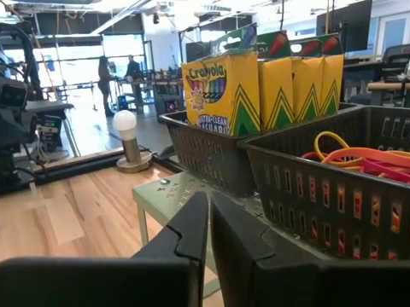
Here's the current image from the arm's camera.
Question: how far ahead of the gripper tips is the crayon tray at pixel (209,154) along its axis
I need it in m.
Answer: 0.108 m from the fingertips.

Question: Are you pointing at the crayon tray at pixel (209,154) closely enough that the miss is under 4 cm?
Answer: yes

